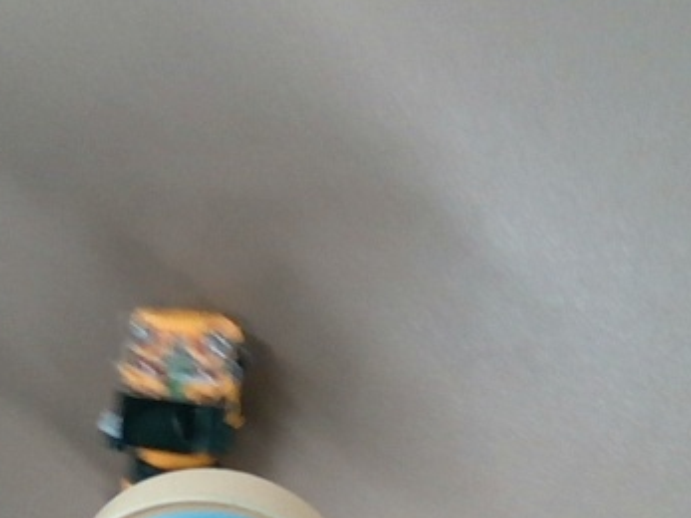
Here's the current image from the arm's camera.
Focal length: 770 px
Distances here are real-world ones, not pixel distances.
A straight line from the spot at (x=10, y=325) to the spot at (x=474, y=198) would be 15.4 centimetres long.
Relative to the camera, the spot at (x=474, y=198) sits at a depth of 23.8 centimetres.
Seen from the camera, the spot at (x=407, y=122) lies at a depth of 23.7 centimetres.
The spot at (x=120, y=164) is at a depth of 23.9 centimetres.
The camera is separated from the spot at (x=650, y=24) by 23.3 centimetres.
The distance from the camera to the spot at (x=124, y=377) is 21.7 centimetres.
